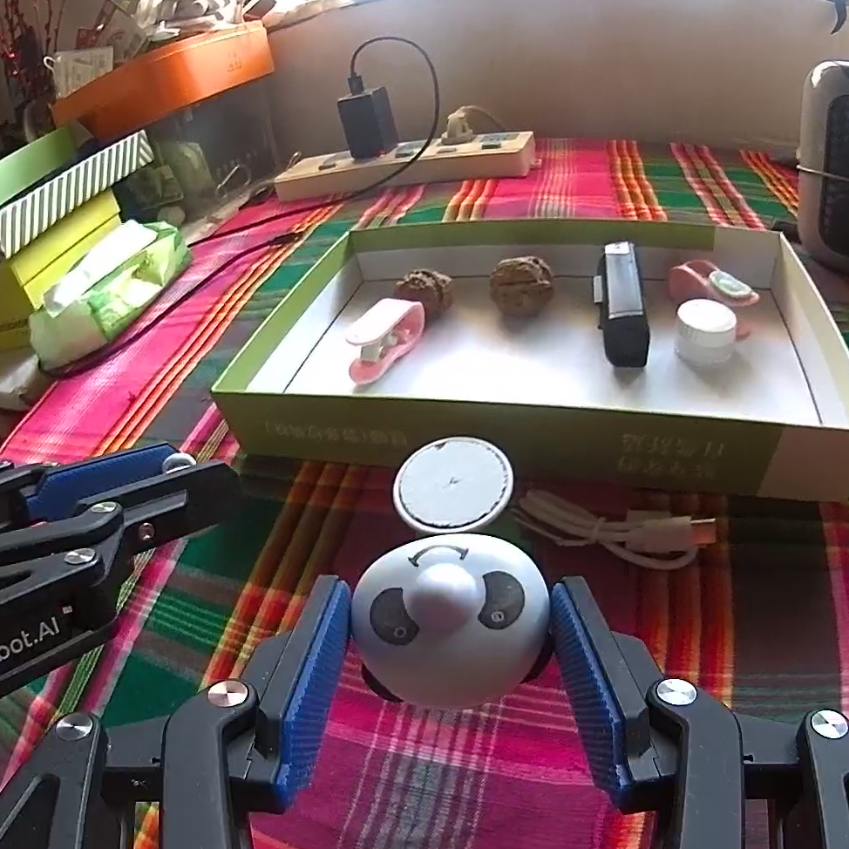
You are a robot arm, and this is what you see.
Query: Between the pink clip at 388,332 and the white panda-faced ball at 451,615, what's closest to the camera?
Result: The white panda-faced ball.
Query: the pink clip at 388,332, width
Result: Around 2.5 cm.
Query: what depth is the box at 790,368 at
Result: Around 20.1 cm.
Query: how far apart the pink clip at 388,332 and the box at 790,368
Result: Around 18.5 cm.
